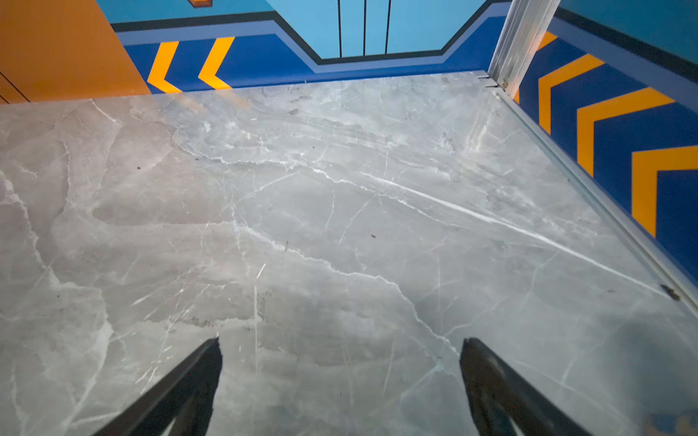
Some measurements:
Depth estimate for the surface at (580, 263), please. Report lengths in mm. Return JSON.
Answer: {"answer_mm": 180}
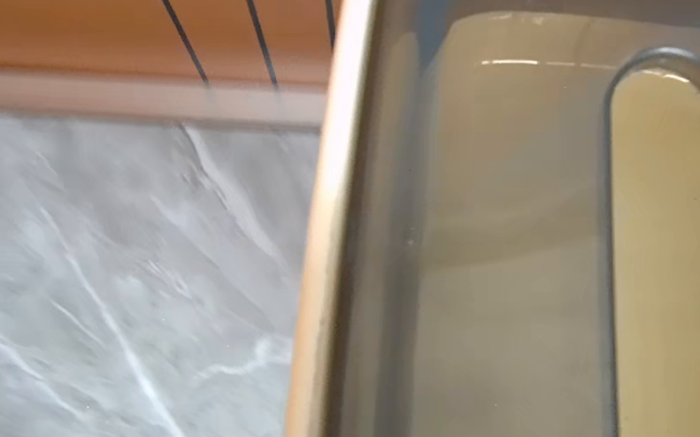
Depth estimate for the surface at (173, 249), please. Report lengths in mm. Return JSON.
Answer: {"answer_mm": 302}
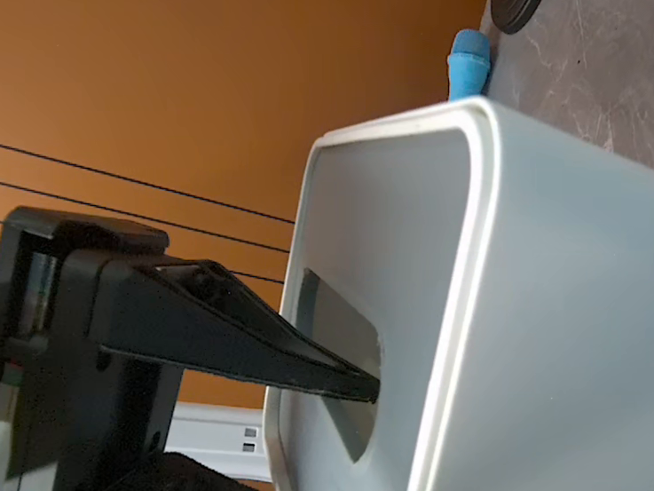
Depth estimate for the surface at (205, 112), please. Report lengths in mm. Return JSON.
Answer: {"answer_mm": 775}
